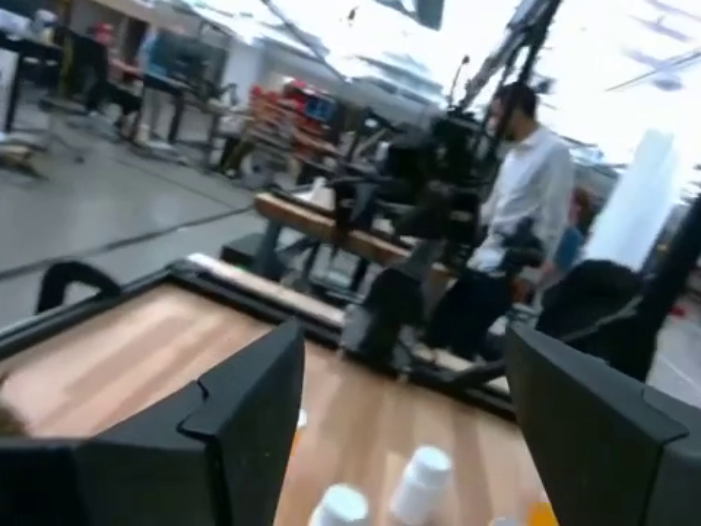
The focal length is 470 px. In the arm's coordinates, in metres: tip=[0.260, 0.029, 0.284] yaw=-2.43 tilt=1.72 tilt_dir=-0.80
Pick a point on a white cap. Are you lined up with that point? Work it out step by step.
White cap: at (338, 496)
Spot straight below the gripper: below the picture
Offset right in the picture ≈ 0.039 m
Offset up in the picture ≈ 0.230 m
Picture right, in the arm's axes = (cos(yaw), sin(yaw)) = (cos(-2.43), sin(-2.43)) = (-0.757, -0.653)
Picture up, in the arm's axes = (-sin(yaw), cos(yaw)) = (0.653, -0.757)
Move = offset right · picture right + offset up · picture up = 0.039 · (-0.757, -0.653) + 0.230 · (0.653, -0.757) = (0.121, -0.200) m
Goal = tip + move = (0.260, 0.029) + (0.121, -0.200) = (0.381, -0.171) m
Length of the move = √(0.121² + (-0.200)²) = 0.234 m
Lined up (within 0.02 m)? 0.234 ≥ 0.02, so no
